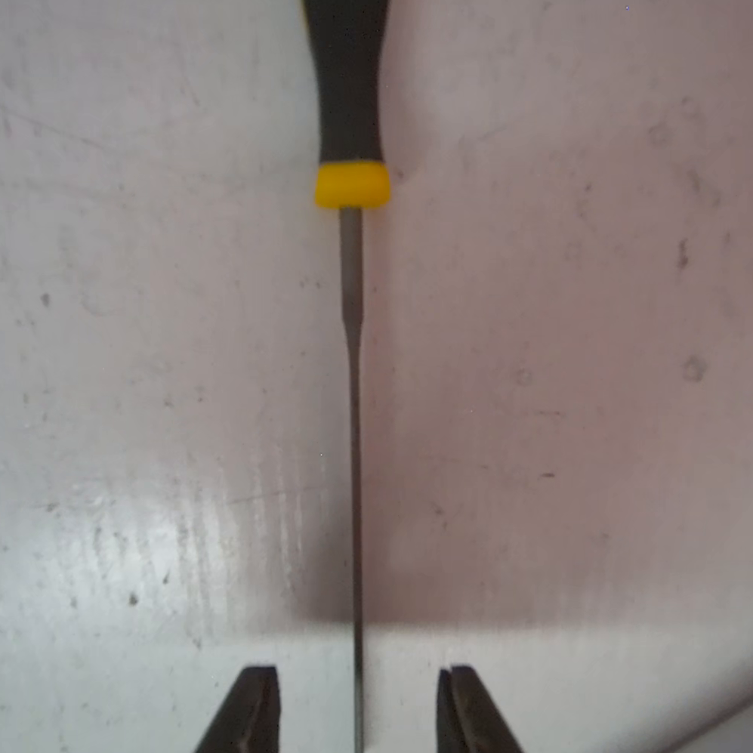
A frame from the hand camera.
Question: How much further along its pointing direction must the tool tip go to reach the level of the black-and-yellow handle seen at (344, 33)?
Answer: 2.8 centimetres.

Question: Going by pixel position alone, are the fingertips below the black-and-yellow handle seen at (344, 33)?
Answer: Yes.

